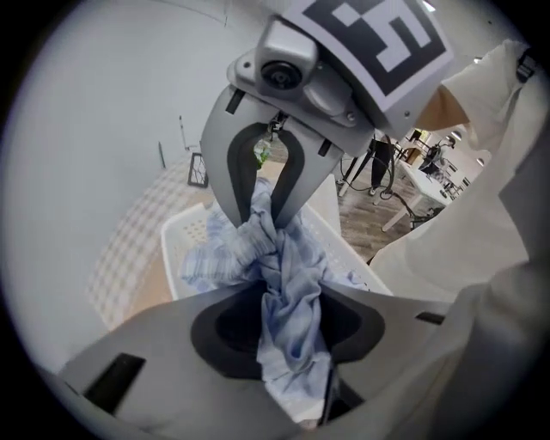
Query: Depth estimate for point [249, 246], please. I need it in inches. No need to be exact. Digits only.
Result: 4
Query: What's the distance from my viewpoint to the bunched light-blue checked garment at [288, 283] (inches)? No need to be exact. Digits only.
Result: 3
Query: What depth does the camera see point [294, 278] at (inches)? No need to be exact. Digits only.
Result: 3
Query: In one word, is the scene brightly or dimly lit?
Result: Brightly
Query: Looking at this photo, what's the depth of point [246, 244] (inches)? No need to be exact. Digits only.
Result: 4
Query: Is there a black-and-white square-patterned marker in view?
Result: Yes, there is a black-and-white square-patterned marker near the top of the picture.
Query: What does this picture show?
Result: A wide-angle view of grey gripper jaws holding crumpled blue-and-white fabric over a white basket in a bright indoor space.
